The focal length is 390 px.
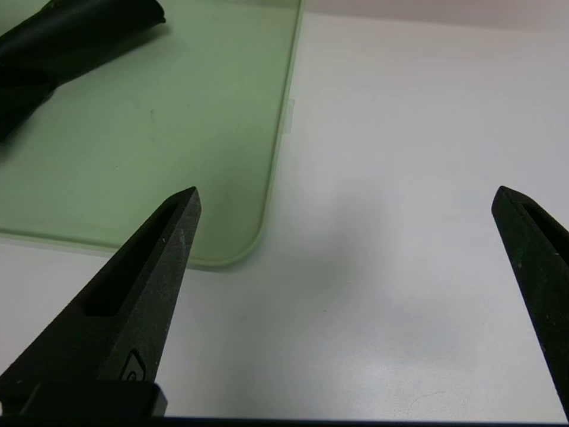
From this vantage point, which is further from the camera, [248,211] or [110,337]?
[248,211]

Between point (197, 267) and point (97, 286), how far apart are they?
19.9 centimetres

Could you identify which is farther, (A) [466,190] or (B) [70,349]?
(A) [466,190]

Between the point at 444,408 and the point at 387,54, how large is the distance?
26.7 cm

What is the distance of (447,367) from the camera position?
0.241 metres

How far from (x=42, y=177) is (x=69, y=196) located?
0.095 ft

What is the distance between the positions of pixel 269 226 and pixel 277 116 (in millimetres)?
88

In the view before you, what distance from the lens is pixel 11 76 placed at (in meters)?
0.293

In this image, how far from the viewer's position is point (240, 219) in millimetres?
282

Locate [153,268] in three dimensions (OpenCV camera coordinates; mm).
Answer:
(-28, 12, 85)

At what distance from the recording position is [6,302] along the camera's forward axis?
0.284 m

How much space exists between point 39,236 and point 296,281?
19.2 centimetres

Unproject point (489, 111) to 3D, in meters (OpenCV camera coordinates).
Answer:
(0.160, -0.079, 0.288)

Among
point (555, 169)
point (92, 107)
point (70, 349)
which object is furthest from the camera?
point (92, 107)

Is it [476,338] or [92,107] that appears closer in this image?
[476,338]

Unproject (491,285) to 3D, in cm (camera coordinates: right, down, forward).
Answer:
(14.1, 4.9, 25.2)

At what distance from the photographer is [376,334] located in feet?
0.825

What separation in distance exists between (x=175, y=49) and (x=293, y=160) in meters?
0.144

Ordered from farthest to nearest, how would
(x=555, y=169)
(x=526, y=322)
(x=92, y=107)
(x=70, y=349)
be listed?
(x=92, y=107)
(x=555, y=169)
(x=526, y=322)
(x=70, y=349)

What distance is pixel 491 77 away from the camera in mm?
296

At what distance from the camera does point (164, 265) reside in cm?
9.1

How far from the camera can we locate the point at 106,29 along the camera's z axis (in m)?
0.306

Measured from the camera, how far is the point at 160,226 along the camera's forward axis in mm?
101
